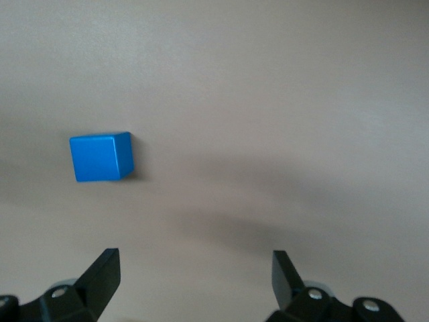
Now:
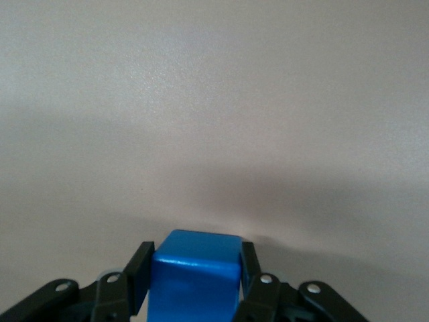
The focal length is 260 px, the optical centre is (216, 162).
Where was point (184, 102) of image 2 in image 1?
[105, 56]
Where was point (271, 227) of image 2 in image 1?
[154, 133]
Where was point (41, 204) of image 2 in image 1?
[13, 114]
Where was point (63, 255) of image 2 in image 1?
[28, 147]
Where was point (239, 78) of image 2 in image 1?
[137, 44]
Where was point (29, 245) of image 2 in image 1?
[5, 140]
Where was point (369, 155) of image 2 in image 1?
[207, 95]
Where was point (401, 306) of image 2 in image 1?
[222, 179]
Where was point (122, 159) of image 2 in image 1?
[66, 88]
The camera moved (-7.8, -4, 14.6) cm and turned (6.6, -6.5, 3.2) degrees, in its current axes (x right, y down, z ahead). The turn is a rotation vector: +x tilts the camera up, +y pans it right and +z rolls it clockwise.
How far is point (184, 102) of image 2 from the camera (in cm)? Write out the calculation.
Same point in image 1: (105, 56)
Lens distortion: small
Corrected for the turn = (105, 56) rotated by (-6.6, 6.5, -3.2) degrees = (137, 98)
Disparity in x = 137 - 184 = -47 px
Pixels from centre = 137 - 216 = -79 px
Depth = (focal length · move right - pixels from centre · move ahead) / disparity = (260 · (-7.8) - (-79) · 14.6) / (-47) = (-2028 - (-1153.4)) / (-47) = -874.6 / (-47) = 18.6 cm
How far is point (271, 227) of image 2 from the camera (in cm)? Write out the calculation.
Same point in image 1: (154, 133)
Lens distortion: small
Corrected for the turn = (154, 133) rotated by (-6.6, 6.5, -3.2) degrees = (184, 166)
Disparity in x = 184 - 271 = -87 px
Pixels from centre = 184 - 216 = -32 px
Depth = (focal length · move right - pixels from centre · move ahead) / disparity = (260 · (-7.8) - (-32) · 14.6) / (-87) = (-2028 - (-467.2)) / (-87) = -1560.8 / (-87) = 17.9 cm
